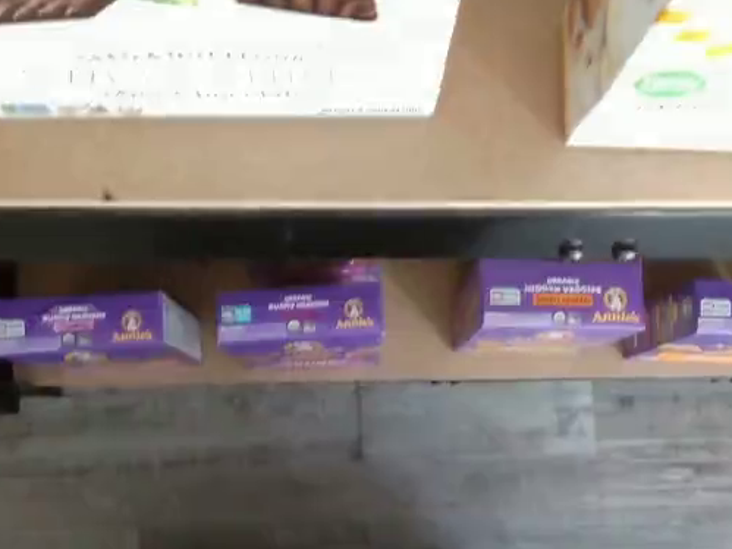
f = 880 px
- For this image, determine the depth of point (x=649, y=187). Use cm.
- 29.2 cm
- Tell which is farther away: point (x=584, y=542) or point (x=132, y=237).
- Point (x=584, y=542)
- distance camera point (x=194, y=364)
Use cm.
- 92.7 cm
- Pick the farther one: point (x=317, y=30) or point (x=577, y=141).
- Point (x=577, y=141)
- Estimate the camera's range to point (x=159, y=53). Use cm.
- 24.4 cm
- If I drew a straight line from point (x=317, y=30) to point (x=584, y=542), how long would it be, in cm?
- 86.0 cm
- From point (x=159, y=53), how far is point (x=649, y=187), in cm?
- 16.0 cm
